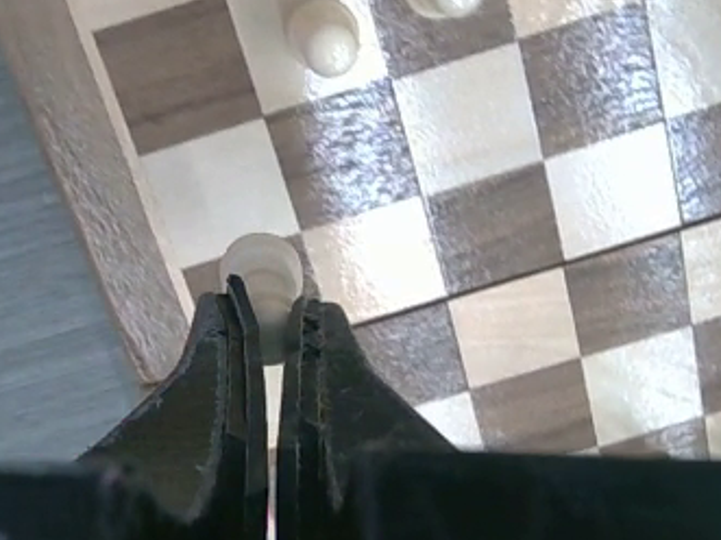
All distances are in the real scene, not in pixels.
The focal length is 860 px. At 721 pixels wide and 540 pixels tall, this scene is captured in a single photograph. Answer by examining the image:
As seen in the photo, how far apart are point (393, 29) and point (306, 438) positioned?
0.128 metres

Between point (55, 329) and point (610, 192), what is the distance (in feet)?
0.501

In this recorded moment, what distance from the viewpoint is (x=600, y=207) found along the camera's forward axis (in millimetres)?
215

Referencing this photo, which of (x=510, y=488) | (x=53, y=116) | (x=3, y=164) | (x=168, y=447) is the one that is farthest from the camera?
(x=3, y=164)

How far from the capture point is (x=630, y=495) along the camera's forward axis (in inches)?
1.36

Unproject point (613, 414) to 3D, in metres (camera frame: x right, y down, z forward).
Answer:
(0.068, 0.039, 0.241)

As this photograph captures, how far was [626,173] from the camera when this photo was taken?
0.212 m

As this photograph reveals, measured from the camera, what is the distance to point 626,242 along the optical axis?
22.0 centimetres

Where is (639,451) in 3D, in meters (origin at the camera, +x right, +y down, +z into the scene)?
(0.077, 0.050, 0.247)

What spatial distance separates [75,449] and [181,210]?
95 mm

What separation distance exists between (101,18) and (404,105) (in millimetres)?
71

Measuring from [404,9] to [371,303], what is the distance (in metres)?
0.072

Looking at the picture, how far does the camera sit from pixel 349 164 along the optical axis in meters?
0.202

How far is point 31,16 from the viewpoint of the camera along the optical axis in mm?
179

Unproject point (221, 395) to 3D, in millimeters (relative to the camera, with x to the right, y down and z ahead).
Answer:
(-16, 14, 97)

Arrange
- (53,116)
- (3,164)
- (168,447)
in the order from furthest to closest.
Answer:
(3,164), (53,116), (168,447)

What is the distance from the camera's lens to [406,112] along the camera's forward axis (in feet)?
0.652

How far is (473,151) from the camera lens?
0.205m

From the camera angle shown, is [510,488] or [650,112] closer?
[510,488]

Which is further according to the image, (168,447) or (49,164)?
(49,164)

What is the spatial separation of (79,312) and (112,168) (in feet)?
0.188

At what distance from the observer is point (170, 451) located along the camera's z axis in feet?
0.262

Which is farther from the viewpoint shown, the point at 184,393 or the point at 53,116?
the point at 53,116
